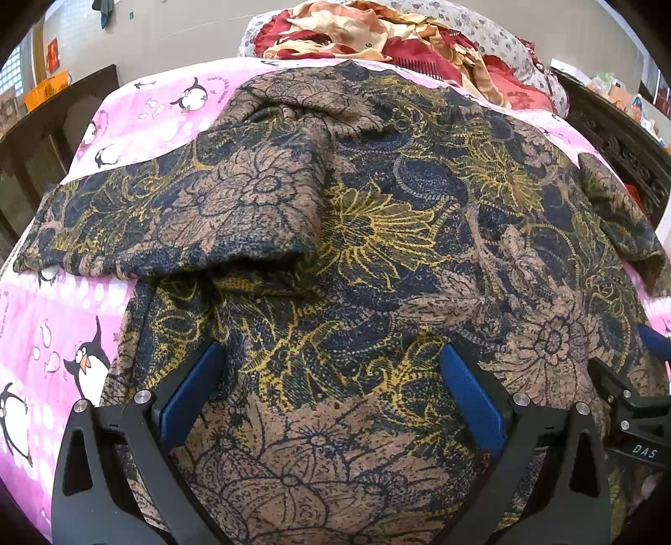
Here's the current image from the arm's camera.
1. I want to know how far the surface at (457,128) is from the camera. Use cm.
Maybe 18.9 centimeters.
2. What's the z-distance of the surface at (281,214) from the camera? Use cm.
I'd say 10.6 centimeters.
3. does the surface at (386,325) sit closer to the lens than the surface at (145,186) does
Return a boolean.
True
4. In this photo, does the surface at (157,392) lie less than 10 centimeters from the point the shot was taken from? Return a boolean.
True
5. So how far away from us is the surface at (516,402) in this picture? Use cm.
Maybe 6.1 centimeters.
